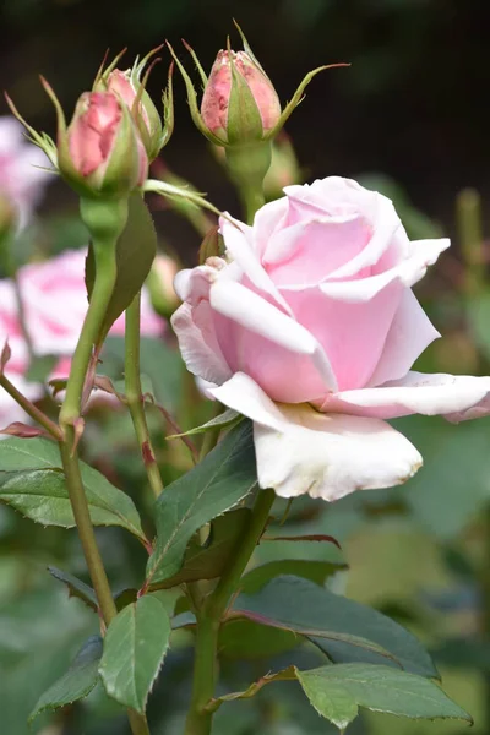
**Question:** The small green leaflet at <330, 620> — depth, in inches? A rough figure will do. Use a full sentence.
**Answer:** The camera's distance to the small green leaflet at <330, 620> comes out to 24 in.

**Question:** Could you estimate how far the spot at <297, 436> is from the camera, in inches? A rough figure will do. Use a full sentence.
**Answer:** From where the picture was taken, the spot at <297, 436> is about 19 in away.

**Question:** What depth does the camera see the green stalk at <137, 395> at, in inches? A rough figure will do. Use a full sentence.
**Answer:** The camera's distance to the green stalk at <137, 395> comes out to 22 in.

